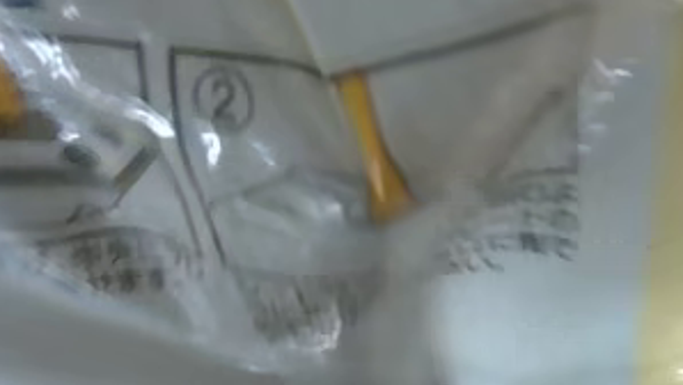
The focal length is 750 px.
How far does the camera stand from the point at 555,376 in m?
0.102

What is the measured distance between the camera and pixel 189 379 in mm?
119

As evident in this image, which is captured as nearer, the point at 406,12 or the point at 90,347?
the point at 406,12

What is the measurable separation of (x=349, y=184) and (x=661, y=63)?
1.74 inches

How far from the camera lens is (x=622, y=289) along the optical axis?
0.094 meters

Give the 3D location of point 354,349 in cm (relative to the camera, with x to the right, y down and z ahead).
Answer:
(0.2, 2.4, 11.3)

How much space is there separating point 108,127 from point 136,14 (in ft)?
0.052

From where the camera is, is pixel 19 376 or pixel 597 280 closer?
pixel 597 280

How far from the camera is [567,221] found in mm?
93

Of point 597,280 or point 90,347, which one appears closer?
point 597,280

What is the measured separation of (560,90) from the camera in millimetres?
88

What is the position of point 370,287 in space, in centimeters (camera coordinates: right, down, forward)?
(0.5, 1.4, 11.0)

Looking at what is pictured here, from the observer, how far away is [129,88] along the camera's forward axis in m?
0.102

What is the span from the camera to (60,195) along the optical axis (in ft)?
0.361

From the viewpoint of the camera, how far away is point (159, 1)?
3.85 inches

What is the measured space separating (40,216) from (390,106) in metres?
0.054

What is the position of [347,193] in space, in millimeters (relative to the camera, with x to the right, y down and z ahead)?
(1, 0, 105)

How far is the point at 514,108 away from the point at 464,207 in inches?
0.61

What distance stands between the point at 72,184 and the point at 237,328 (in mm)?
31

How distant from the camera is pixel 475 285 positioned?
0.101 meters
